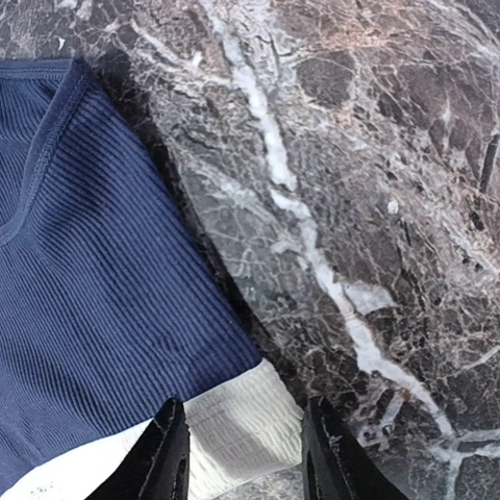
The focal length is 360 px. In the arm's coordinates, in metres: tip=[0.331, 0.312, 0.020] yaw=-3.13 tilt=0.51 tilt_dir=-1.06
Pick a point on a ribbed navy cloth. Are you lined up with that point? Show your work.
Ribbed navy cloth: pixel (73, 309)
Where the gripper would land: (246, 428)
Offset right in the picture: about -0.060 m
Offset up in the picture: about 0.033 m
Picture right, in the arm's axes = (cos(yaw), sin(yaw)) = (cos(-3.13), sin(-3.13)) = (-1.000, -0.012)
Picture up, in the arm's axes = (-sin(yaw), cos(yaw)) = (0.012, -1.000)
Move = offset right * picture right + offset up * picture up = -0.060 * (-1.000, -0.012) + 0.033 * (0.012, -1.000) = (0.060, -0.032) m
Goal = tip + move = (0.331, 0.312) + (0.060, -0.032) = (0.391, 0.280) m
Length of the move = sqrt(0.060^2 + (-0.032)^2) = 0.068 m
Lined up (within 0.02 m)? 0.068 >= 0.02, so no
